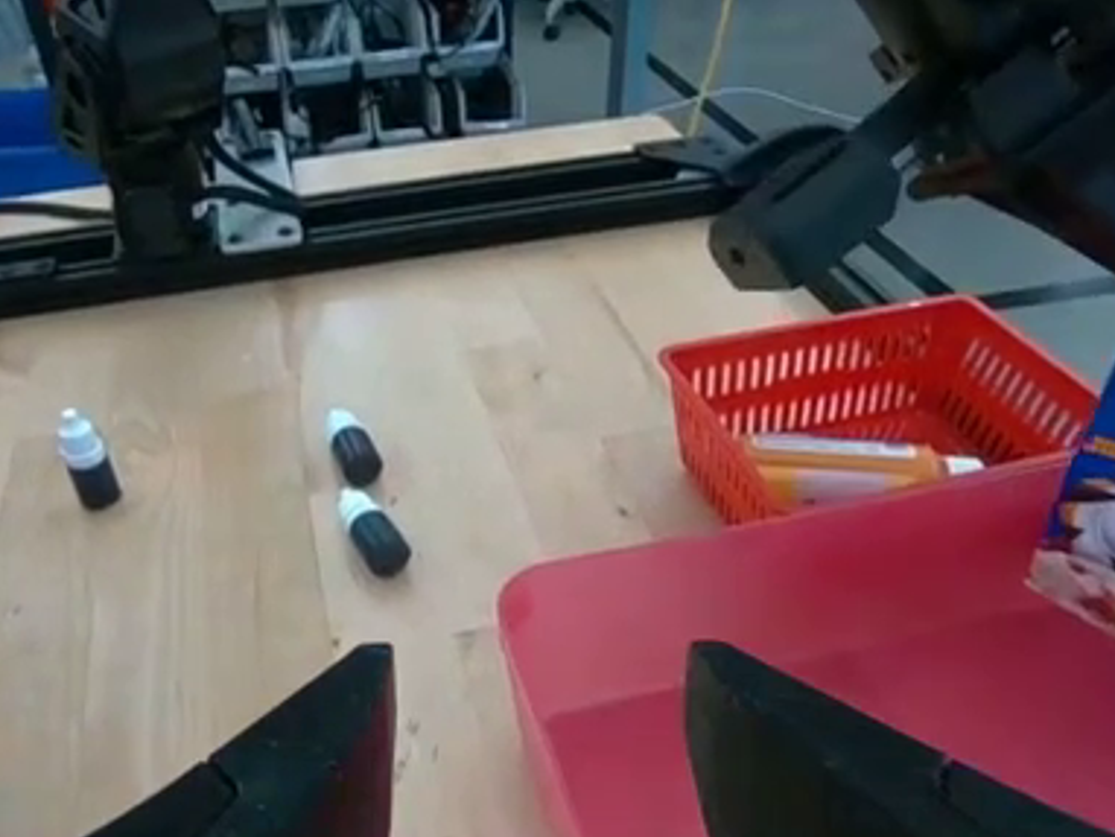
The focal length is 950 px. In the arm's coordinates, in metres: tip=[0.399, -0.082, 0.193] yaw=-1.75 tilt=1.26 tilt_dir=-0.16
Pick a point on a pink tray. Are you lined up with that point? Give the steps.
Pink tray: pixel (938, 672)
Spot straight below the gripper: below the image
Gap right in the image ~ 0.156 m
Gap up in the image ~ 0.157 m
Image right, in the arm's axes = (cos(yaw), sin(yaw)) = (cos(-1.75), sin(-1.75)) = (-0.178, -0.984)
Image up, in the arm's axes = (-sin(yaw), cos(yaw)) = (0.984, -0.178)
Move = gap right * image right + gap up * image up = 0.156 * (-0.178, -0.984) + 0.157 * (0.984, -0.178) = (0.127, -0.181) m
Goal = tip + move = (0.399, -0.082) + (0.127, -0.181) = (0.526, -0.263) m
Distance to move = sqrt(0.127**2 + (-0.181)**2) = 0.221 m
Lined up (within 0.02 m)? 0.221 >= 0.02, so no
